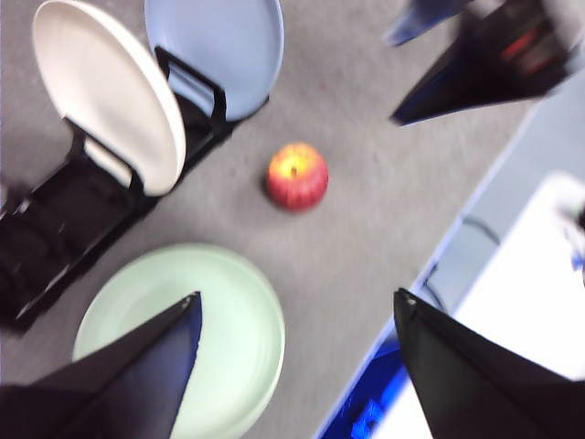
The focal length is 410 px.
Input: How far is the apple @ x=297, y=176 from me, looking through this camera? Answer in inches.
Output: 17.7 in
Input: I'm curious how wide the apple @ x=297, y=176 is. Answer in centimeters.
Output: 6.9 cm
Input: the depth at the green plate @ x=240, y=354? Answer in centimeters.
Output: 42.1 cm
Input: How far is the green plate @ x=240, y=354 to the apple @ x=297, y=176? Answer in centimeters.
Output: 19.4 cm
